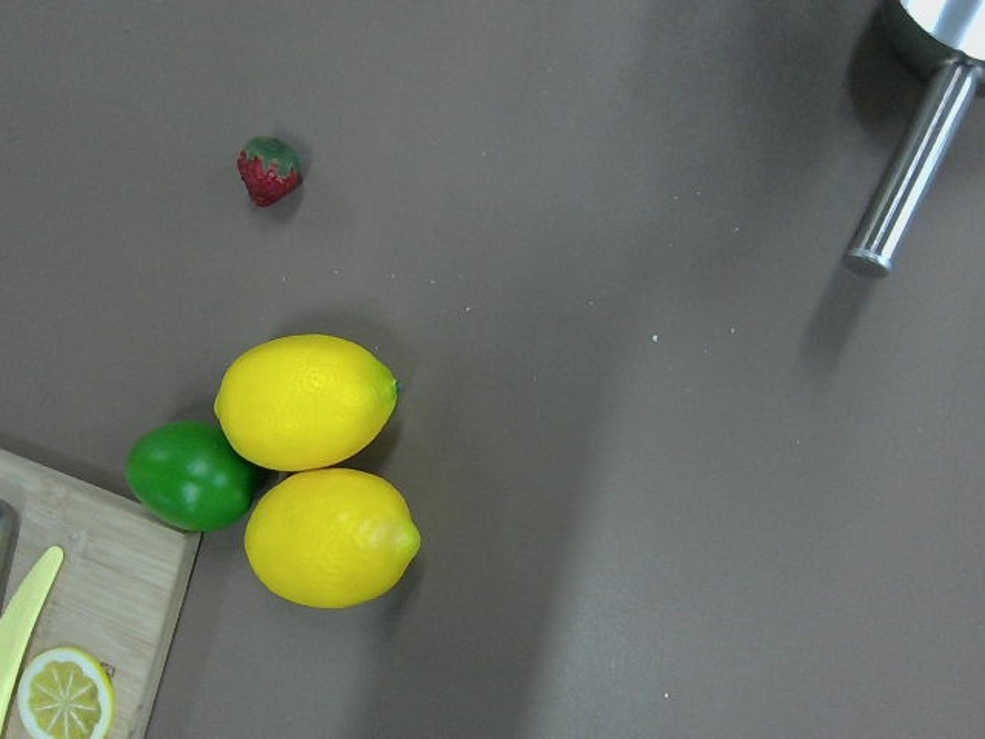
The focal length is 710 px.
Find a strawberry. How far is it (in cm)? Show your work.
Position in the image: (268, 162)
Edge pixels: (255, 139), (283, 195)
Span in pixels = √((283 - 255)² + (195 - 139)²) = 63 px
Real span ≈ 3.1 cm
Distance from the camera = focal length × real span / span in pixels = 710 × 3.1 / 63 = 34.9 cm
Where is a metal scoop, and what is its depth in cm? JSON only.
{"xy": [939, 34], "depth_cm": 29.1}
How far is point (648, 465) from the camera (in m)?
0.355
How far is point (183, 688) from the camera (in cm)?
39.9
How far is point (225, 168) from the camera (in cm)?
40.6
